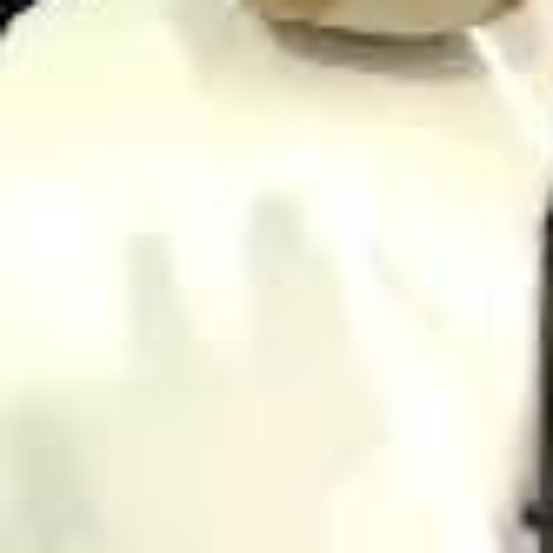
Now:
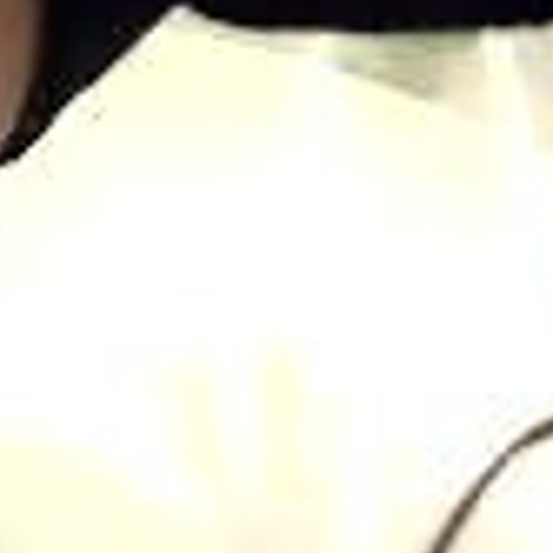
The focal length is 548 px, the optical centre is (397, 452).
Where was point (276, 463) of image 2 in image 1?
[317, 107]
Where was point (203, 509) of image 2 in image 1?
[238, 165]
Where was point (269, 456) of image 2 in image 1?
[307, 103]
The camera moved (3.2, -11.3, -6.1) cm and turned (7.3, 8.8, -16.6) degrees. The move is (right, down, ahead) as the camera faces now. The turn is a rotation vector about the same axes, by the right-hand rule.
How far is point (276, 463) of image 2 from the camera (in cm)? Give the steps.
Match in image 1: (317, 107)
Lens distortion: too large to triangulate
Depth ≈ 24.1 cm
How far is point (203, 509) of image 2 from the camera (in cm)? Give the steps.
Match in image 1: (238, 165)
Lens distortion: too large to triangulate
Depth ≈ 22.4 cm
